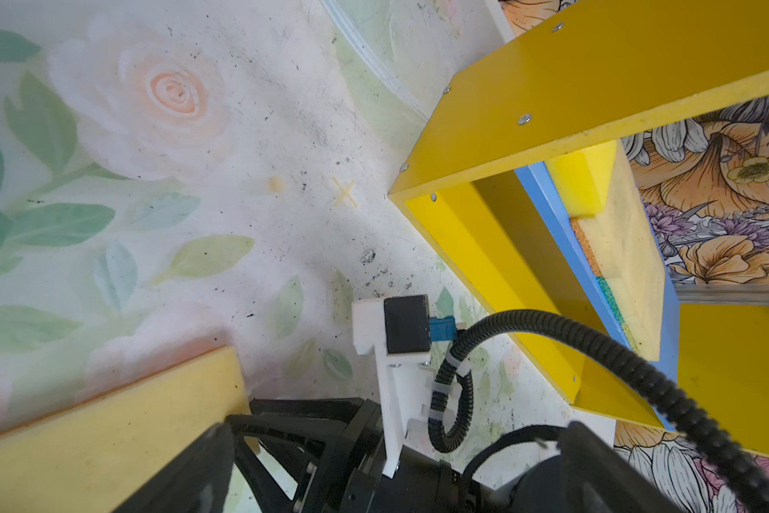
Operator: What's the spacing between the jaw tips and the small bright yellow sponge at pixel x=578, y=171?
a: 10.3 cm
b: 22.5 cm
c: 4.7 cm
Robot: b
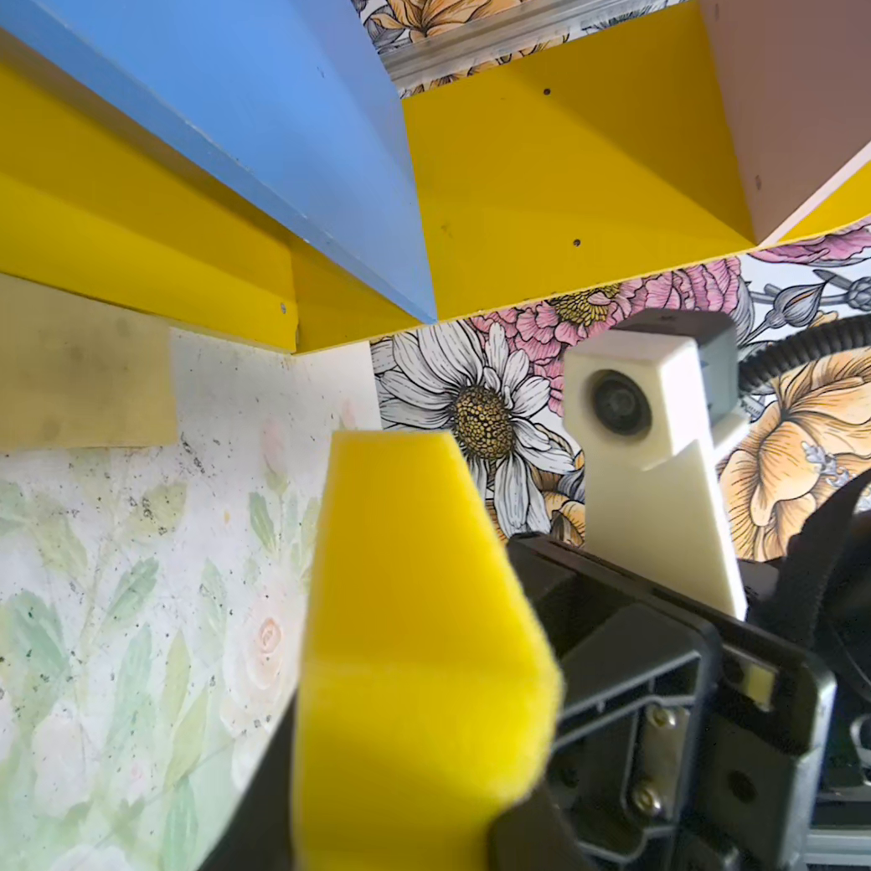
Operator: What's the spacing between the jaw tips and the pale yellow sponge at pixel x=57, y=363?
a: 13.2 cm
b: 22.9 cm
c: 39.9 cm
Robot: b
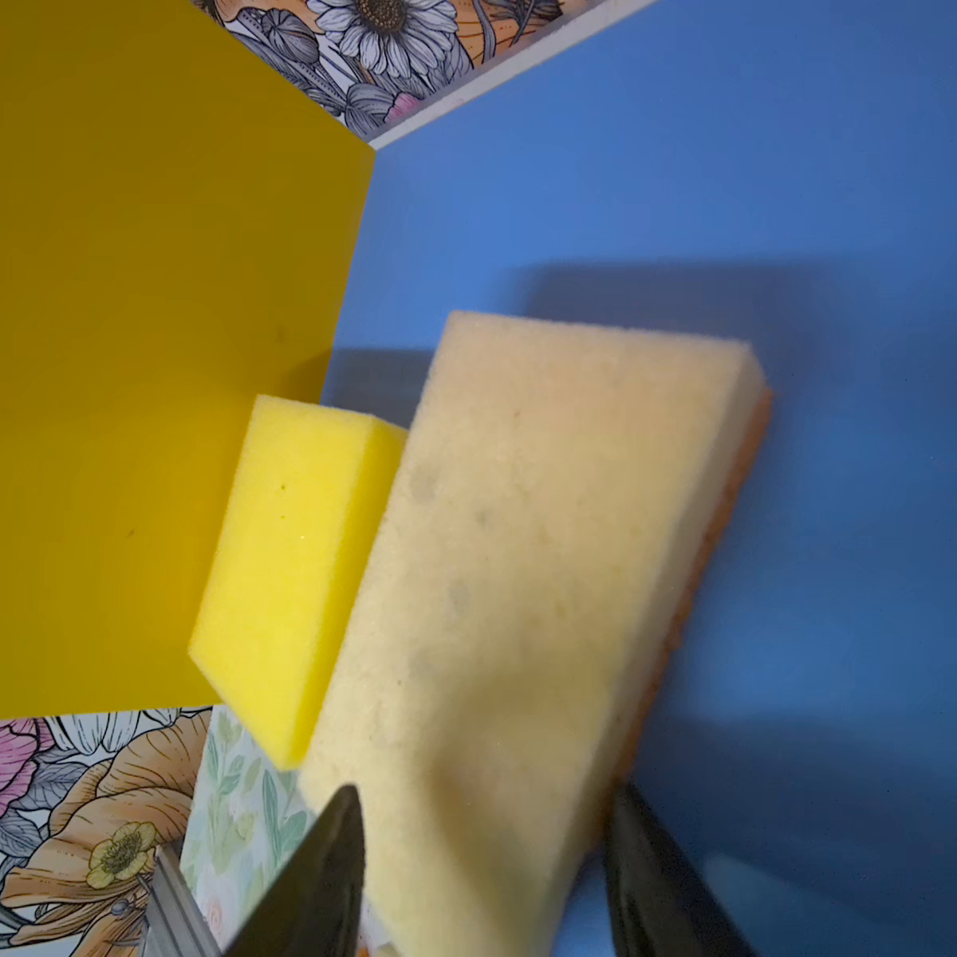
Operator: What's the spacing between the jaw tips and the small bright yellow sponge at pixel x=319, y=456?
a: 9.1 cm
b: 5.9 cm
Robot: a
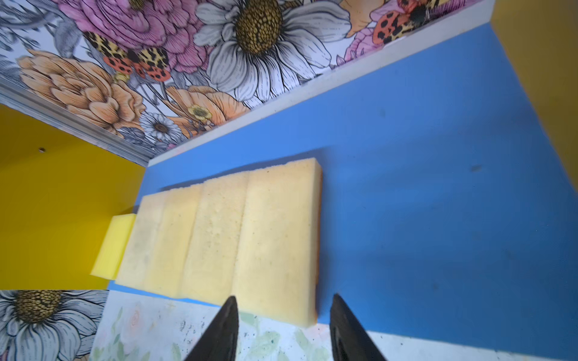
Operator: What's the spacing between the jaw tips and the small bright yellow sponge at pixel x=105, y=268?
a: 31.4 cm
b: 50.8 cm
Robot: a
